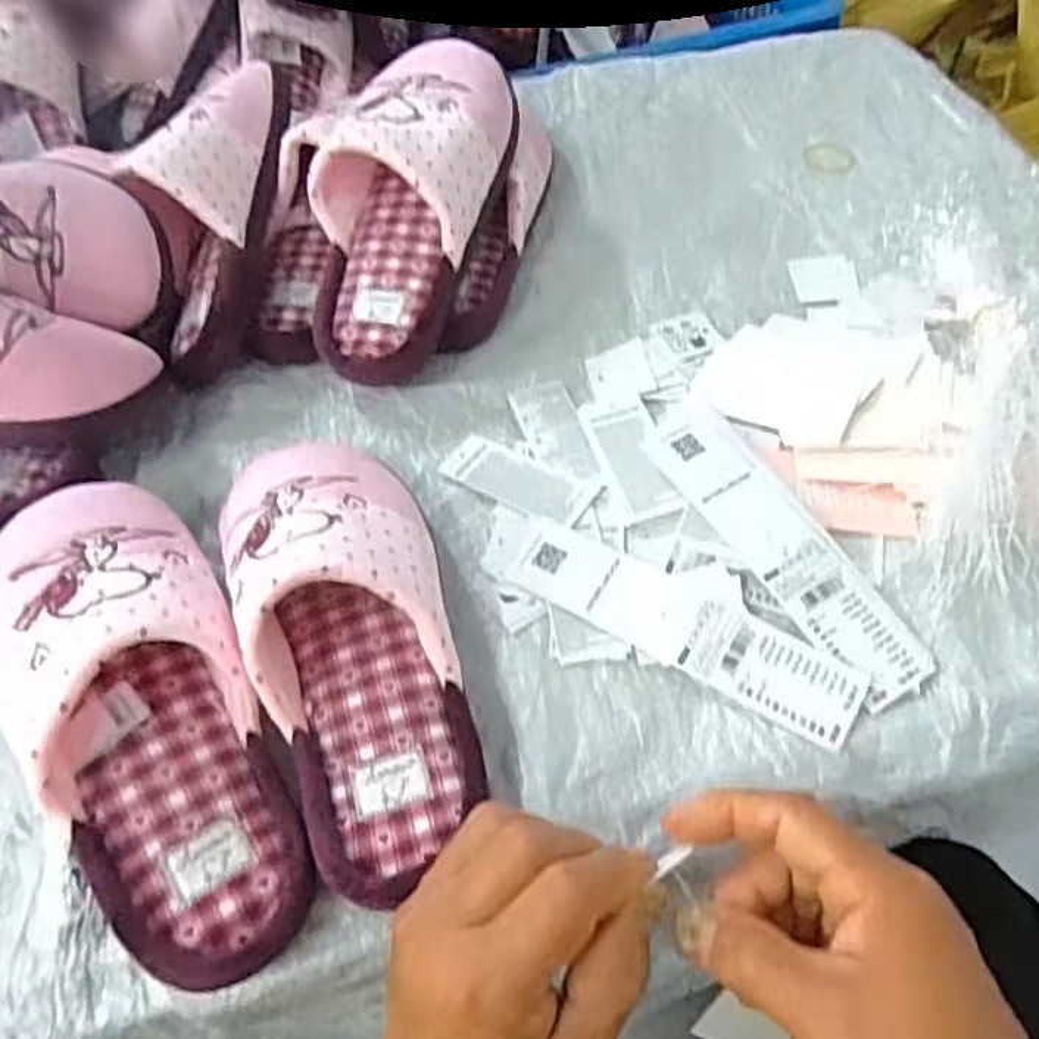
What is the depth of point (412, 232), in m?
0.509
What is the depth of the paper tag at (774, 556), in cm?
45.4
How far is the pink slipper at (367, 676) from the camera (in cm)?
41.1
